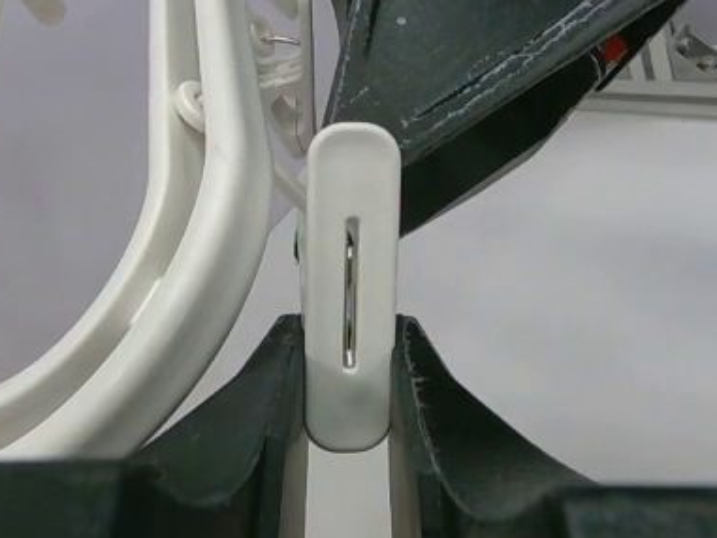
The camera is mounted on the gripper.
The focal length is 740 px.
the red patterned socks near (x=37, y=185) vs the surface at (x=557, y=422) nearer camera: no red patterned socks visible
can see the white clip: yes
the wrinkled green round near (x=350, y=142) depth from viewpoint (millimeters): not visible
